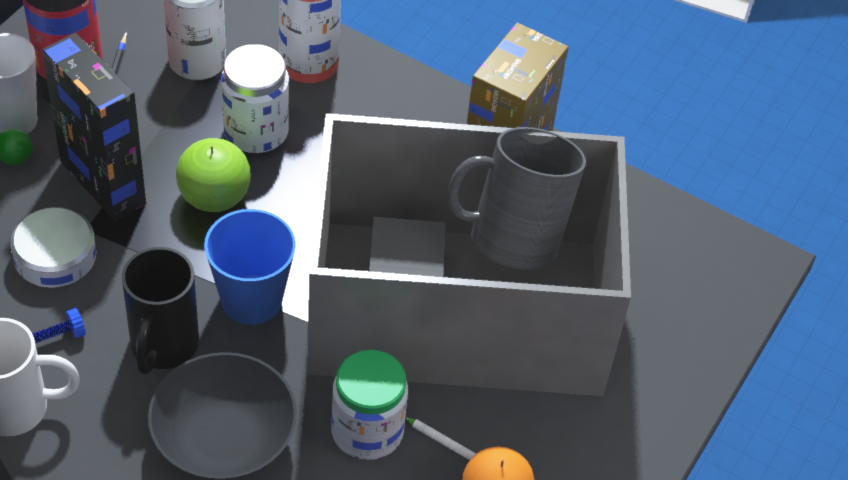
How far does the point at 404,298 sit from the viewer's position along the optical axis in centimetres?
154.2

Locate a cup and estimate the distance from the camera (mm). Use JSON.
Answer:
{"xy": [250, 257], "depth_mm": 1700}

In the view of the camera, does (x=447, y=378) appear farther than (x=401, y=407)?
Yes

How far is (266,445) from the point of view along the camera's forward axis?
1588 millimetres

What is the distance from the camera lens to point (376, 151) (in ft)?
5.485

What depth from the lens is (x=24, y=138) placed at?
177.3 cm

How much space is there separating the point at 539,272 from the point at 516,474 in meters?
0.288

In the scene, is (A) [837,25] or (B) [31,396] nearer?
(B) [31,396]

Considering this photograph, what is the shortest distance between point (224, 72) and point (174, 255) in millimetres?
249

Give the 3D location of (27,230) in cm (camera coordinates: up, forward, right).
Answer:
(1.0, 169.7, -41.0)

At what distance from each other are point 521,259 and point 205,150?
0.361 m

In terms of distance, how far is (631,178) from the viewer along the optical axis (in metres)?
1.841

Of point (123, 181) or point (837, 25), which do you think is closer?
point (123, 181)

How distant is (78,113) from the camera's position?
1.671 metres

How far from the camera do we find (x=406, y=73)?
6.292 ft

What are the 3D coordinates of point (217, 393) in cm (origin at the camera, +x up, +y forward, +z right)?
(-15.2, 162.1, -20.4)

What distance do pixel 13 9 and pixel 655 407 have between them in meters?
0.929

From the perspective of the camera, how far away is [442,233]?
5.580ft
